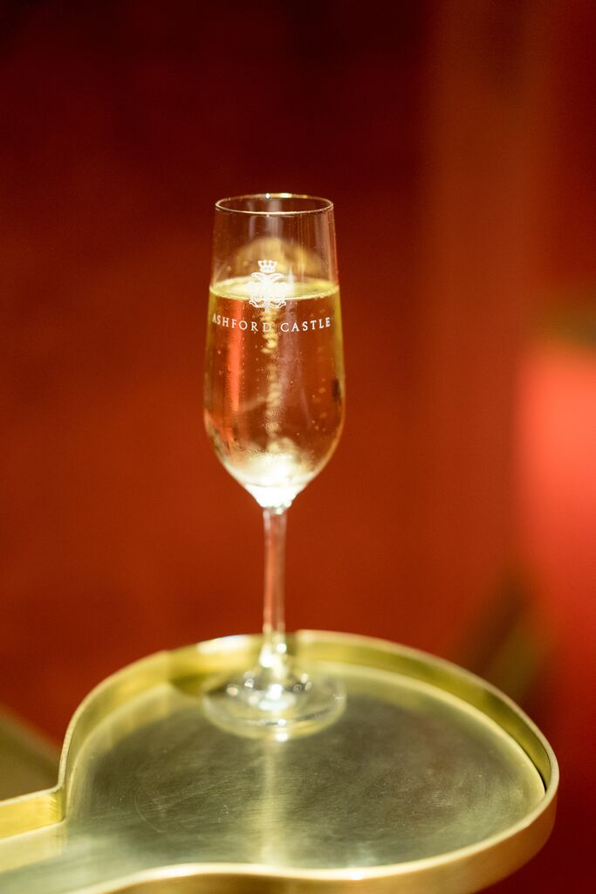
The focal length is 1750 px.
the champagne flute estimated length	0.22 metres
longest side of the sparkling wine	0.09 metres
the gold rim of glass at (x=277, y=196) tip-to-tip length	0.05 metres
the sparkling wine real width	0.06 metres
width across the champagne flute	0.05 metres
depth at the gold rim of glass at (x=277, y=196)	0.74 metres
